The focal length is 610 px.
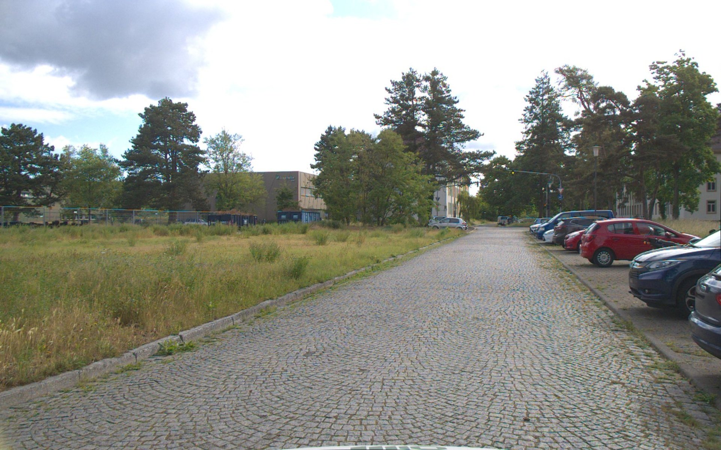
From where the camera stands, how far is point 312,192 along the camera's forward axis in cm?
6449

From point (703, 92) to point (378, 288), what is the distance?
66.9 metres

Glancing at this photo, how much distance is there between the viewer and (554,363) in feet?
21.9

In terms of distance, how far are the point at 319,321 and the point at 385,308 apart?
1.56m

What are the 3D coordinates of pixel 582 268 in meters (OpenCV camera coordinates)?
(6.62, 1.37, 18.55)

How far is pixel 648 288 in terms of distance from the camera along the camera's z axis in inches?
389

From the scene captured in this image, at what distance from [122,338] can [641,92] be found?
74.0 metres

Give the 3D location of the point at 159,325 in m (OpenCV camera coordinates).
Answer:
(-2.78, 1.33, 8.15)

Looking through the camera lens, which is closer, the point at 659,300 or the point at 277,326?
the point at 277,326

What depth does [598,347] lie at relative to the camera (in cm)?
740

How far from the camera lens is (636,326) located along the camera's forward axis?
29.2 feet

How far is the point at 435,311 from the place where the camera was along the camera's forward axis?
9.76 m

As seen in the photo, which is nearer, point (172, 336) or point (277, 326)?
point (172, 336)

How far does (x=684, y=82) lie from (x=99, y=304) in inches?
2812

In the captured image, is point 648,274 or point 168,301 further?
point 648,274

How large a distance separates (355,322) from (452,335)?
1.66 m

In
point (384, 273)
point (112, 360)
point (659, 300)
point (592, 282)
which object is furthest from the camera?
point (384, 273)

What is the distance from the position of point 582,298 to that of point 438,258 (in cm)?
1080

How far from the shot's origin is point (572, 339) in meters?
7.77

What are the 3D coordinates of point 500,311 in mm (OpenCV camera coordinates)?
(2180, 1400, 9904)

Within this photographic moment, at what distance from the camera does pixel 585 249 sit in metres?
19.8

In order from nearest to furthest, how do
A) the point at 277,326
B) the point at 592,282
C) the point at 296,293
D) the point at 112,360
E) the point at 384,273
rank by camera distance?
the point at 112,360, the point at 277,326, the point at 296,293, the point at 592,282, the point at 384,273

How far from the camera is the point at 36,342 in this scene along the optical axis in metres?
6.67
